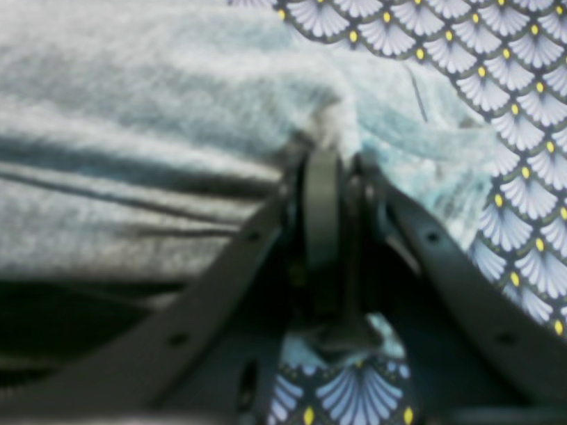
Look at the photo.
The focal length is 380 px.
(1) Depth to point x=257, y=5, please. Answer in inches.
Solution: approximately 7.6 in
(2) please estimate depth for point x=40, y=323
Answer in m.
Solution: approximately 0.128 m
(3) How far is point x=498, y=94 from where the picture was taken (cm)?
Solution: approximately 19.9 cm
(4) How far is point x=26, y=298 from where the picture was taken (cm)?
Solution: approximately 12.6 cm
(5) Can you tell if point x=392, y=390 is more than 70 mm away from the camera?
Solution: yes
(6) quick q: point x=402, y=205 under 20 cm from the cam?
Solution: yes
